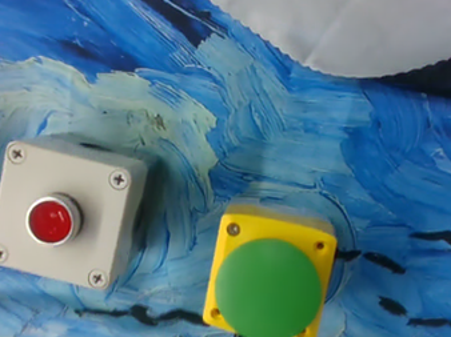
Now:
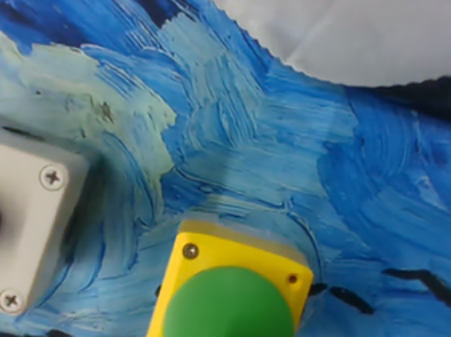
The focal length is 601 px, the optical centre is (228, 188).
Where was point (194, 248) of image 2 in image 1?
[236, 226]
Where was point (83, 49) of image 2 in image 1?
[137, 73]
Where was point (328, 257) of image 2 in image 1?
[359, 227]
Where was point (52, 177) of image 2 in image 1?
[119, 179]
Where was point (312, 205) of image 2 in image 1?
[340, 183]
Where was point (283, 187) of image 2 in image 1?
[313, 170]
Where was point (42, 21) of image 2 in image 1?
[102, 54]
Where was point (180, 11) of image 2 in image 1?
[212, 32]
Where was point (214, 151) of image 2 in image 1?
[250, 145]
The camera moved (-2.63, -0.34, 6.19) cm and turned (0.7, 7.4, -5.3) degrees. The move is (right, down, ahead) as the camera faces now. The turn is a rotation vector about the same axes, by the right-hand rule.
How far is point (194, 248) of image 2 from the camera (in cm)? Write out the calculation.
Match in image 1: (236, 226)
Lens distortion: small
Corrected for the turn = (236, 226) rotated by (-0.7, -7.4, 5.3) degrees = (154, 231)
Shift in x = 154 - 194 = -40 px
Pixels from centre = 154 - 228 = -74 px
Depth = (focal length · move right - pixels from centre · move ahead) / shift = (601 · (-2.63) - (-74) · 6.19) / (-40) = (-1580.63 - (-458.06)) / (-40) = -1122.57 / (-40) = 28.1 cm
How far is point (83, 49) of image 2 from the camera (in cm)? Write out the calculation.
Match in image 1: (137, 73)
Lens distortion: small
Corrected for the turn = (137, 73) rotated by (-0.7, -7.4, 5.3) degrees = (67, 66)
Shift in y = 66 - 49 = 17 px
Pixels from centre = 66 - 188 = -122 px
Depth = (focal length · move down - pixels from centre · move ahead) / shift = (601 · (-0.34) - (-122) · 6.19) / 17 = (-204.34 - (-755.18)) / 17 = 550.84 / 17 = 32.4 cm
